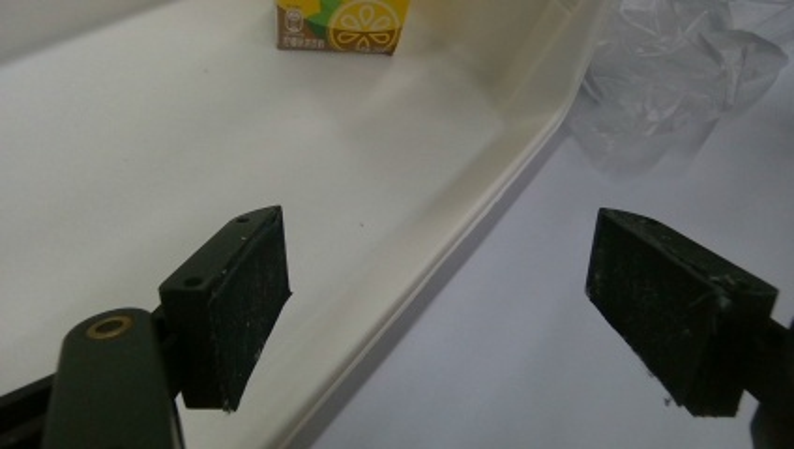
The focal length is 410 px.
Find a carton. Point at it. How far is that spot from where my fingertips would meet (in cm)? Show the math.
Where the fingertips would meet: at (433, 231), depth ≈ 11.2 cm
Carton: at (332, 25), depth ≈ 20.5 cm
Forward = object depth − fingertip depth = 20.5 − 11.2 = 9.3 cm
Right of the fingertips ≈ -4.3 cm
Down from the fingertips ≈ -10.3 cm
Straight-line distance = √(forward² + right² + down²) = √(9.3² + (-4.3)² + (-10.3)²) = 14.5 cm
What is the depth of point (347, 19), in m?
0.204
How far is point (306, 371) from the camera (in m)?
0.138
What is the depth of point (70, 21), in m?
0.187
